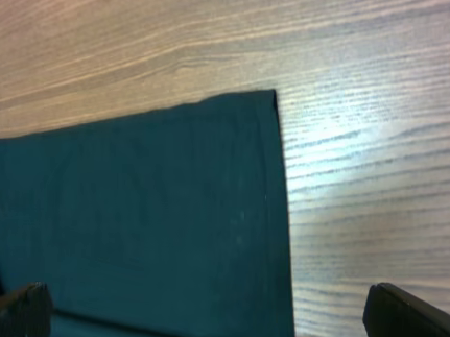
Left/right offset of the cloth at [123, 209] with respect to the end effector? Best guess: 9.0 centimeters left.
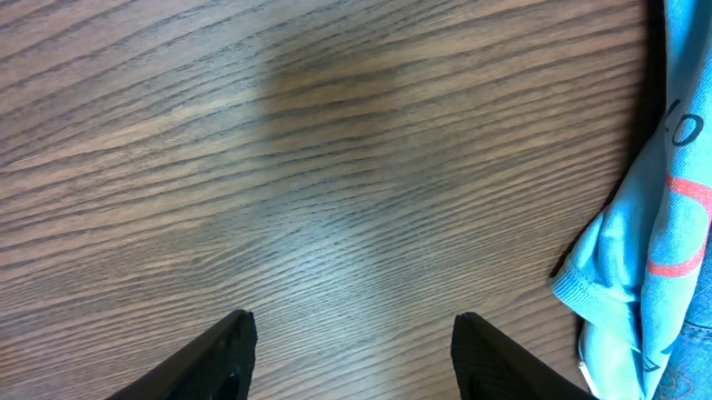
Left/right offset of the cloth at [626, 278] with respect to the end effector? Best guess: 15.2 centimeters right.
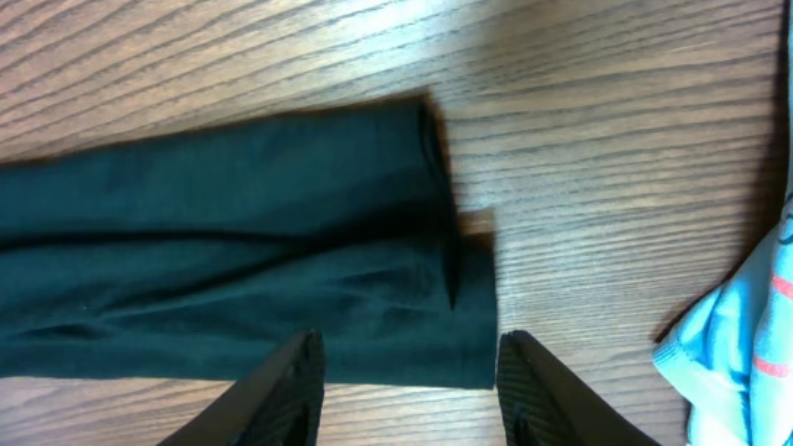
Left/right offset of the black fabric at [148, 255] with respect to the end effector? Best guess: 15.2 centimeters left.
